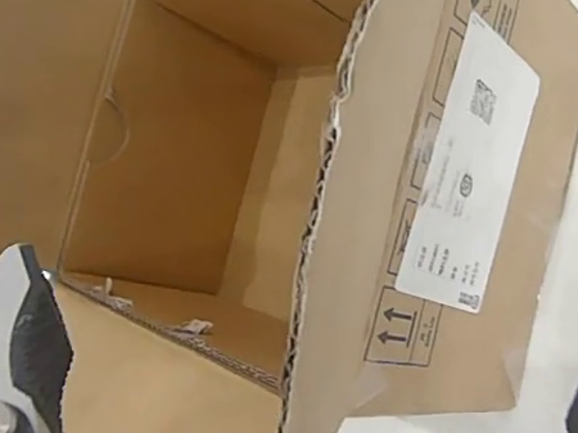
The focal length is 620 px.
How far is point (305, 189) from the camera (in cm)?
52.4
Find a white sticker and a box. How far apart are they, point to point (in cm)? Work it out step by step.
White sticker: at (493, 90), depth ≈ 28.2 cm
Box: at (218, 147), depth ≈ 53.7 cm
Difference across the image ≈ 17.8 cm
Depth difference = 53.7 − 28.2 = 25.5 cm
Distance = √(difference across the image² + depth difference²) = √(17.8² + 25.5²) = 31.1 cm
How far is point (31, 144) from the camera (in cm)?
44.0
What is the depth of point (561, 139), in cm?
34.4
